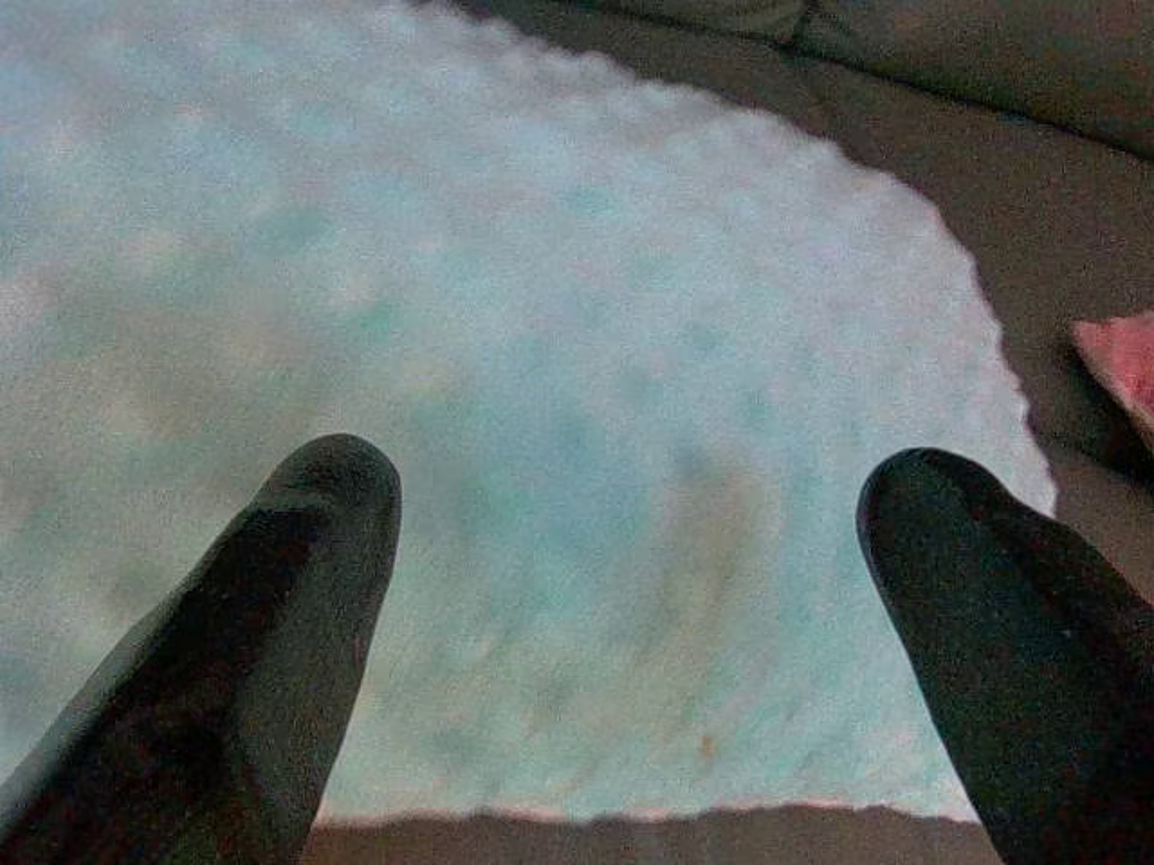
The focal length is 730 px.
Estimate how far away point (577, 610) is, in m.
0.13
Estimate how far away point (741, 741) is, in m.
0.15
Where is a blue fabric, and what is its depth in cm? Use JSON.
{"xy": [543, 325], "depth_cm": 13.1}
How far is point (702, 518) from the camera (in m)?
0.14
